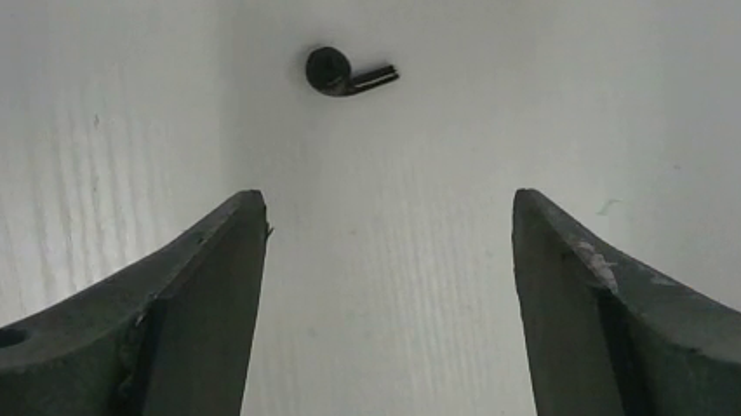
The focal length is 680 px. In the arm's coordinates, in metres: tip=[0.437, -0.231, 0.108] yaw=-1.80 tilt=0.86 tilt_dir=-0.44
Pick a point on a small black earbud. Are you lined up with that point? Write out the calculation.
Small black earbud: at (329, 75)
Going straight down, the gripper lands at: (327, 159)
Gap right in the picture ≈ 0.000 m
Gap up in the picture ≈ 0.029 m
Picture right, in the arm's axes = (cos(yaw), sin(yaw)) = (cos(-1.80), sin(-1.80)) = (-0.227, -0.974)
Picture up, in the arm's axes = (-sin(yaw), cos(yaw)) = (0.974, -0.227)
Move = gap right × picture right + gap up × picture up = 0.000 × (-0.227, -0.974) + 0.029 × (0.974, -0.227) = (0.028, -0.007) m
New position = tip + move = (0.437, -0.231) + (0.028, -0.007) = (0.465, -0.238) m
Distance to move = √(0.028² + (-0.007)²) = 0.029 m
Lined up (within 0.02 m)? 0.029 ≥ 0.02, so no
